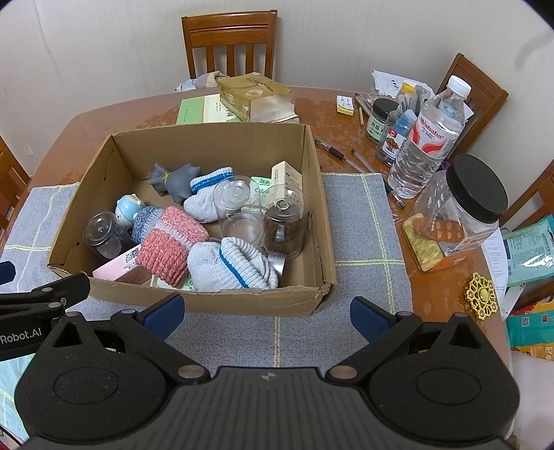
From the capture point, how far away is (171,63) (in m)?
0.933

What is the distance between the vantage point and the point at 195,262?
0.804 ft

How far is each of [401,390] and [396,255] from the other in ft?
1.072

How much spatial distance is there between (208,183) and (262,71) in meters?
0.920

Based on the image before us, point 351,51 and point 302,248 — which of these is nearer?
point 302,248

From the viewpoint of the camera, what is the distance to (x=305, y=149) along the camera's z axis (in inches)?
12.99

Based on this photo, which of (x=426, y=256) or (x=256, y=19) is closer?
(x=426, y=256)

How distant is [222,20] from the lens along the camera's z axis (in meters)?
0.747

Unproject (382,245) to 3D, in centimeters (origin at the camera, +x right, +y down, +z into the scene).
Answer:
(16.3, 1.0, 34.1)

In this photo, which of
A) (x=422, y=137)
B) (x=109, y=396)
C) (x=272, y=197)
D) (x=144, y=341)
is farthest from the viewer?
(x=422, y=137)

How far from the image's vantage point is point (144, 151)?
340mm

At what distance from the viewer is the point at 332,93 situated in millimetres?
569

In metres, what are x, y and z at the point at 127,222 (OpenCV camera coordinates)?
(-0.193, -0.021, 0.318)

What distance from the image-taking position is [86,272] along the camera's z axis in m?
0.271

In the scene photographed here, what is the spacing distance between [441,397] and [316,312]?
26.3 centimetres

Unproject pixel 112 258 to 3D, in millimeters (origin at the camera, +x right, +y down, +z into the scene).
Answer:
(-196, 25, 283)

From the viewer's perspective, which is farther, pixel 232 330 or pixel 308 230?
pixel 308 230

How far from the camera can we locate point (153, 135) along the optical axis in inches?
12.47

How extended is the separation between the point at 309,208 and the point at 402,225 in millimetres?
164

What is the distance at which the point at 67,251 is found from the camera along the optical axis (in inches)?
9.21

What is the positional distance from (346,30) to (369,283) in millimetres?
1107

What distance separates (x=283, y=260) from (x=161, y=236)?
0.140 meters

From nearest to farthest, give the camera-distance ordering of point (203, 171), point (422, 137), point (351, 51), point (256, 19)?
point (422, 137) < point (203, 171) < point (256, 19) < point (351, 51)
